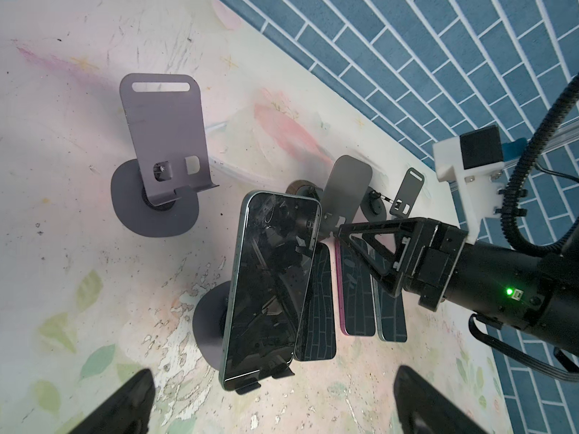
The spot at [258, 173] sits 351 millimetres from the camera.
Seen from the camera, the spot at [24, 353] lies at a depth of 153 millimetres.
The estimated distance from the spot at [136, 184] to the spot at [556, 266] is 342 millimetres.
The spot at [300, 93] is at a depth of 486 millimetres.
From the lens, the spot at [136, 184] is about 241 millimetres away.
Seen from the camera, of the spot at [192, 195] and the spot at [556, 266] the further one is the spot at [192, 195].
